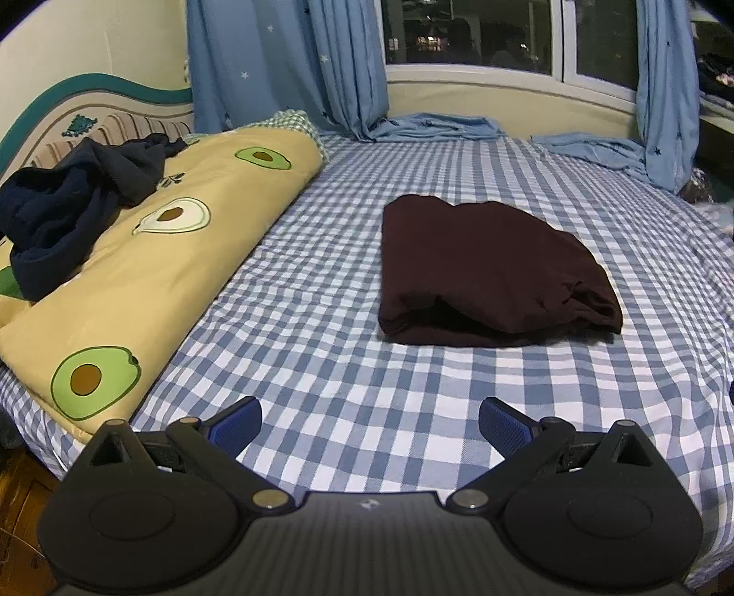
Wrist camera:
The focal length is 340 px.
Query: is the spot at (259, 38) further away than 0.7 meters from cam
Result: Yes
